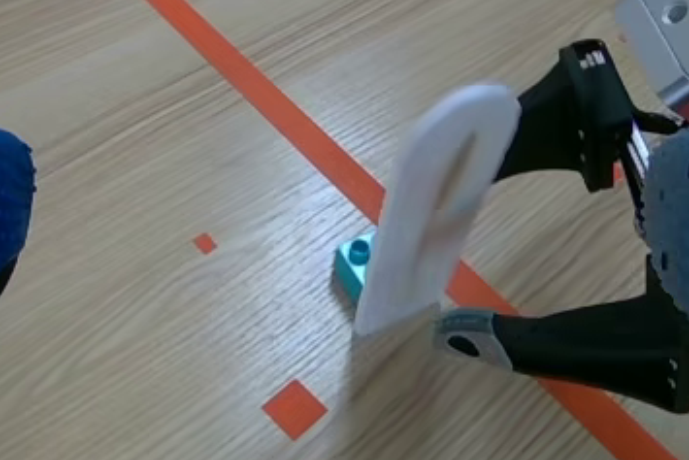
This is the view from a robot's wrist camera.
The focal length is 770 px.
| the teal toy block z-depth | 34 centimeters |
